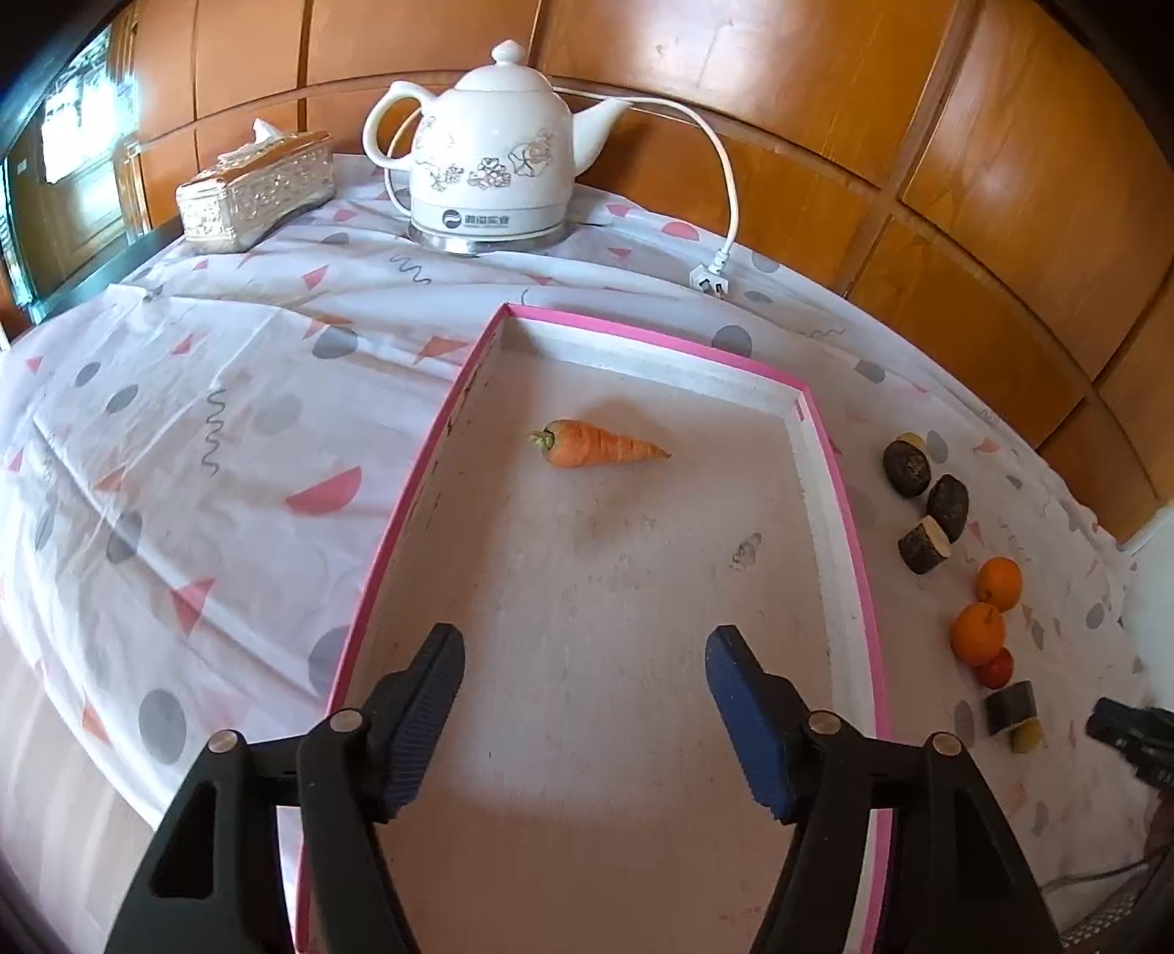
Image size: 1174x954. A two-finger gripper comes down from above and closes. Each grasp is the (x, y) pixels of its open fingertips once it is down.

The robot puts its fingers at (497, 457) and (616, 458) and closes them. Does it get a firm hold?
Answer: No

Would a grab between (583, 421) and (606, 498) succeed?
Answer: Yes

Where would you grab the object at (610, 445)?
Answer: [[555, 415], [561, 507]]

